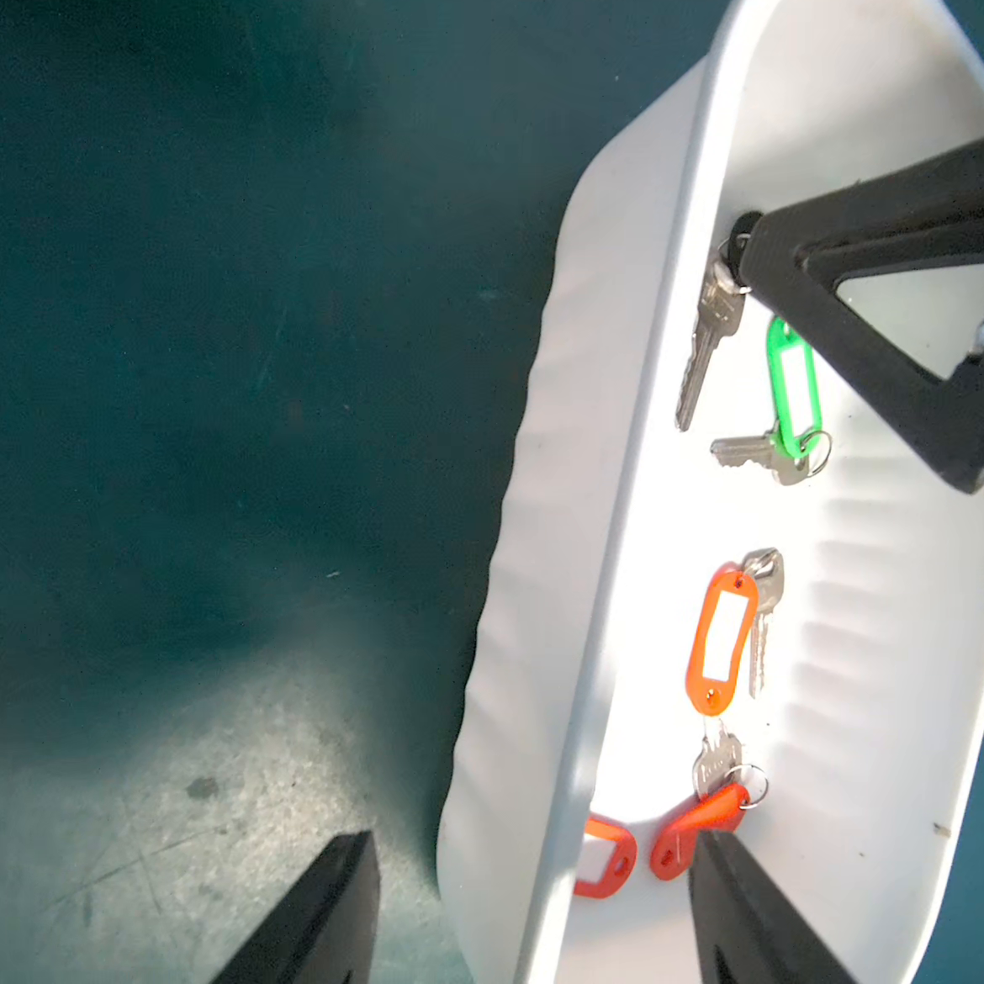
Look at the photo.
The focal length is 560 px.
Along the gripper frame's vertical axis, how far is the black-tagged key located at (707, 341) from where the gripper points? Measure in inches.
up: 2.1 in
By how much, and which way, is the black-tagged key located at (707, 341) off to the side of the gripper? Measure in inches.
right: 2.0 in
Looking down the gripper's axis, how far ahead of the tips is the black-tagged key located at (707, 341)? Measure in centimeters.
approx. 10.9 cm
